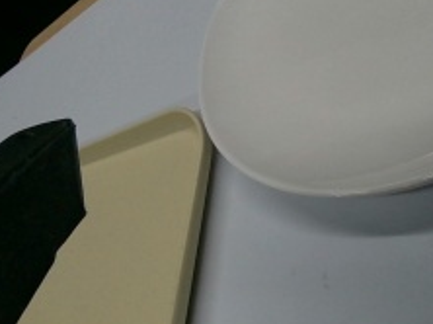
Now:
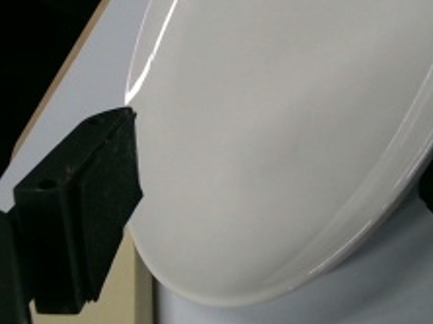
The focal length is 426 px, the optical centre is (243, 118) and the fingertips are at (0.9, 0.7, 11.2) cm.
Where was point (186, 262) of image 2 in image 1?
[245, 147]
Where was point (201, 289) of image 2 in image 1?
[256, 168]
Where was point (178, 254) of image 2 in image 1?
[240, 138]
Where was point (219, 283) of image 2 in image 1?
[272, 171]
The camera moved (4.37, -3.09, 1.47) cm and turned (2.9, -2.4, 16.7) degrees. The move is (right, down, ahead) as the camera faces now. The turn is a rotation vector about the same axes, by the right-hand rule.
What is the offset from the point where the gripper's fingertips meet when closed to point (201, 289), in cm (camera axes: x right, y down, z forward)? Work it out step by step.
In image 1: (256, 168)
Lens distortion: small
Corrected for the turn = (256, 168) rotated by (-2.9, 2.4, -16.7) degrees = (291, 181)
Disparity in y = 181 - 289 = -108 px
Pixels from centre = 181 - 118 = 63 px
Depth = (focal length · move down - pixels from centre · move ahead) / disparity = (426 · (-3.09) - 63 · 1.47) / (-108) = (-1316.34 - 92.61) / (-108) = -1408.95 / (-108) = 13.0 cm
Right of the camera = (x - centre x) · depth / focal length = (201 - 243) · 13.0 / 426 = -1.3 cm
Down from the camera = (y - centre y) · depth / focal length = (289 - 118) · 13.0 / 426 = 5.2 cm
From the fingertips = (right, down, depth) - fingertips = (-1.3, 5.2, 13.0) - (0.9, 0.7, 11.2) = (-2.2, 4.5, 1.8) cm
Would the fingertips close on that exact spot? no
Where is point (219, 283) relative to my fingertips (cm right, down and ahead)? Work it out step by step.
In image 1: (272, 171)
Lens distortion: small
Corrected for the turn = (272, 171) rotated by (-2.9, 2.4, -16.7) degrees = (307, 180)
Disparity in y = 180 - 283 = -103 px
Pixels from centre = 180 - 118 = 62 px
Depth = (focal length · move down - pixels from centre · move ahead) / disparity = (426 · (-3.09) - 62 · 1.47) / (-103) = (-1316.34 - 91.14) / (-103) = -1407.48 / (-103) = 13.7 cm
Right of the camera = (x - centre x) · depth / focal length = (219 - 243) · 13.7 / 426 = -0.8 cm
Down from the camera = (y - centre y) · depth / focal length = (283 - 118) · 13.7 / 426 = 5.3 cm
From the fingertips = (right, down, depth) - fingertips = (-0.8, 5.3, 13.7) - (0.9, 0.7, 11.2) = (-1.7, 4.6, 2.5) cm
Would the fingertips close on that exact spot? no
